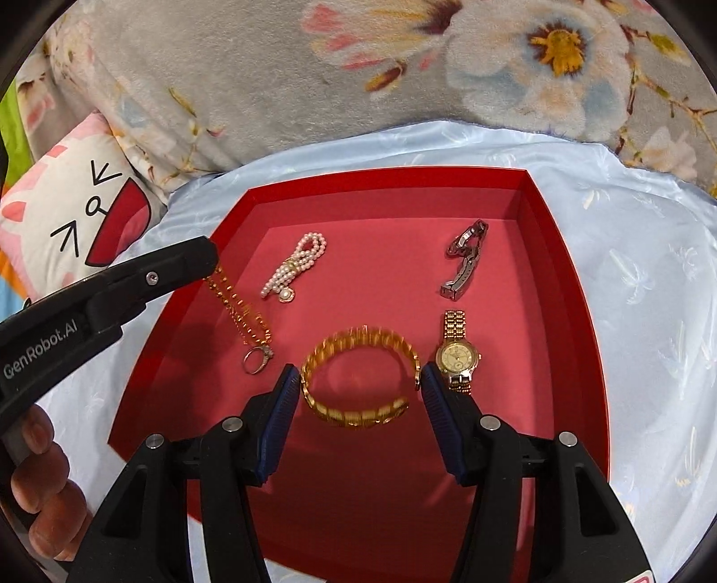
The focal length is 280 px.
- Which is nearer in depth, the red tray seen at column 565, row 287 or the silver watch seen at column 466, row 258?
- The red tray
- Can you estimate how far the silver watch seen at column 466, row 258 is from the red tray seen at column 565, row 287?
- 7 cm
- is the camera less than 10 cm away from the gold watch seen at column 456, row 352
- No
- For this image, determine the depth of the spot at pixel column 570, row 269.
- 11 cm
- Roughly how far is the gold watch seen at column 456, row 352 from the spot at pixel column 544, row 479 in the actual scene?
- 8 cm
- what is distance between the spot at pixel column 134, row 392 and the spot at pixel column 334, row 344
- 13 cm
